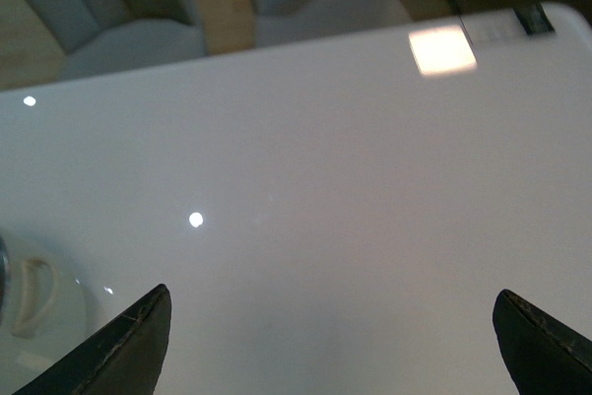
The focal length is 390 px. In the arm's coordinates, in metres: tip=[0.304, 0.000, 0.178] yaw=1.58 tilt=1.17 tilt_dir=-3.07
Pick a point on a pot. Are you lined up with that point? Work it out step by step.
Pot: at (30, 298)
Going straight down, the gripper lands: below the image
Offset right in the image ~ -0.282 m
Offset up in the image ~ 0.105 m
Image right, in the arm's axes = (cos(yaw), sin(yaw)) = (cos(1.58), sin(1.58)) = (-0.009, 1.000)
Image up, in the arm's axes = (-sin(yaw), cos(yaw)) = (-1.000, -0.009)
Move = offset right * image right + offset up * image up = -0.282 * (-0.009, 1.000) + 0.105 * (-1.000, -0.009) = (-0.102, -0.283) m
Target = tip + move = (0.304, 0.000) + (-0.102, -0.283) = (0.202, -0.283) m
Length of the move = sqrt((-0.102)**2 + (-0.283)**2) = 0.301 m
Lined up (within 0.02 m)? 0.301 >= 0.02, so no
